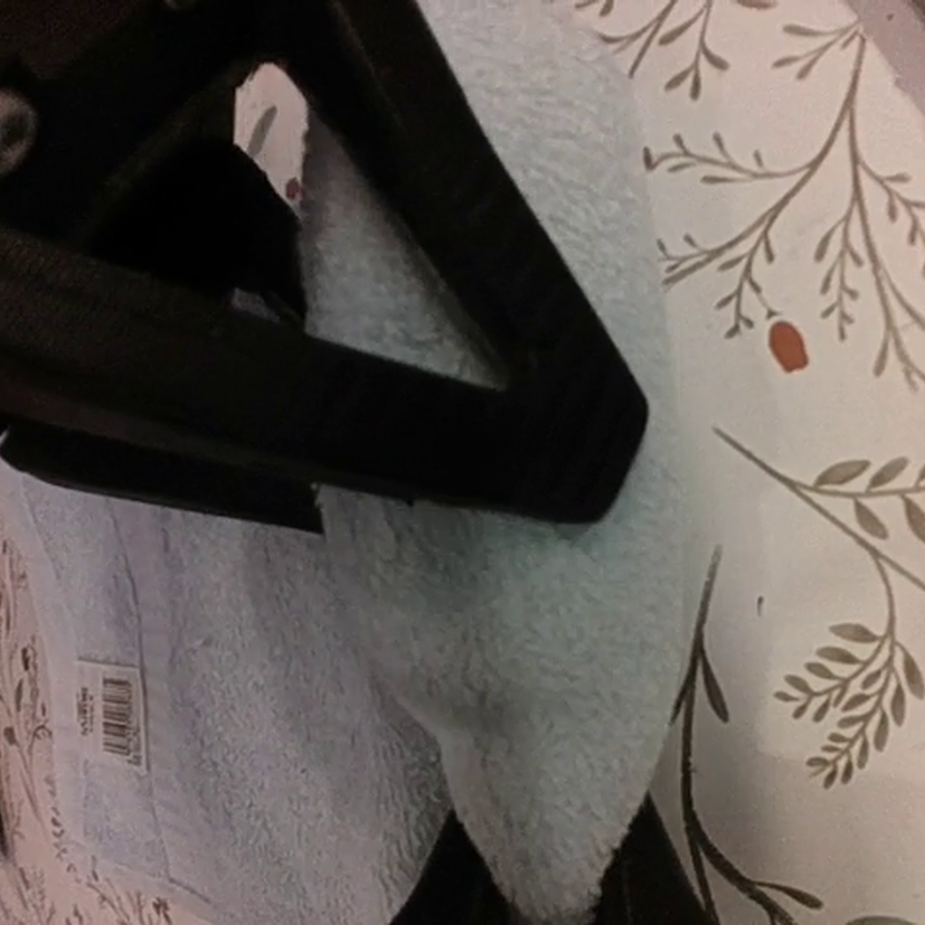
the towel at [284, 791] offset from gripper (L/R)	0.06 m to the left
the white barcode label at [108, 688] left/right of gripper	left
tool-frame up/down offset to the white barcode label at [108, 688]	0.05 m down
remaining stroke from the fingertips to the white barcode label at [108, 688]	0.05 m
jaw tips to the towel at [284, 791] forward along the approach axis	0.02 m
